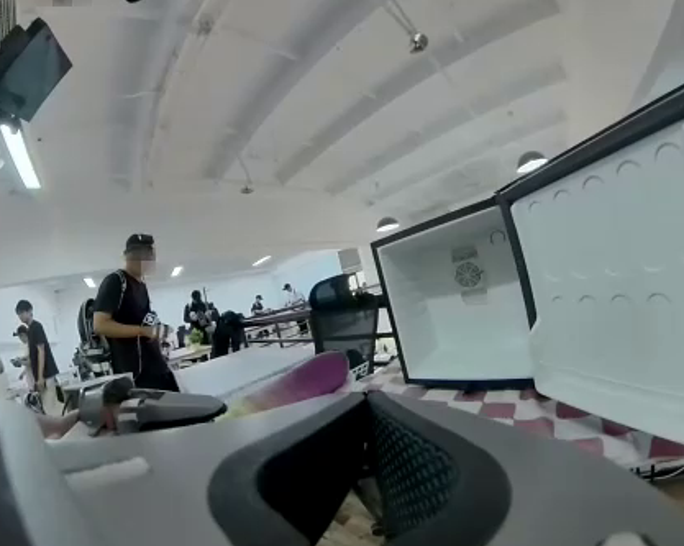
Which is at less depth: pixel (197, 105) or the eggplant at (289, 386)?
Answer: The eggplant at (289, 386), I think.
Which one is more distant from the lens: the fridge at (460, 297) or pixel (471, 392)?
Answer: That would be the fridge at (460, 297).
Is the camera more than 4m away from pixel (355, 225)? Answer yes or no.
Answer: Yes.
Tell me which of pixel (204, 282) and pixel (469, 77) is more distant from the lens.
Answer: The more distant is pixel (204, 282).
From the camera's point of view, is pixel (196, 145) more than 1m away? Answer yes or no.
Answer: Yes.
Distance of pixel (468, 141) from the lens? Round it.
Answer: Around 4.2m.
how far is it the fridge at (460, 297) to the eggplant at (289, 386)
Round it.
Answer: Around 0.7m.
Q: distance between pixel (469, 77) and pixel (471, 392)? Round it.
Answer: That's roughly 4.2m.
